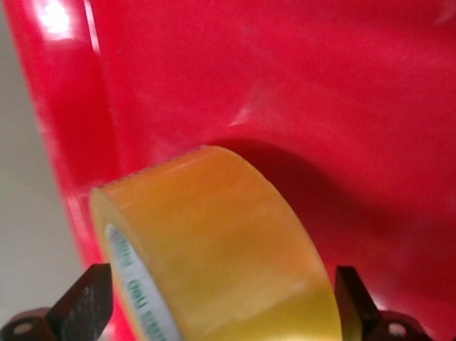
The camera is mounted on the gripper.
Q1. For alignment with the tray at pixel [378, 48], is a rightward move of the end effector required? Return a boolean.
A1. true

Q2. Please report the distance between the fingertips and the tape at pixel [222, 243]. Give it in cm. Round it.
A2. Around 5 centimetres, I'd say.

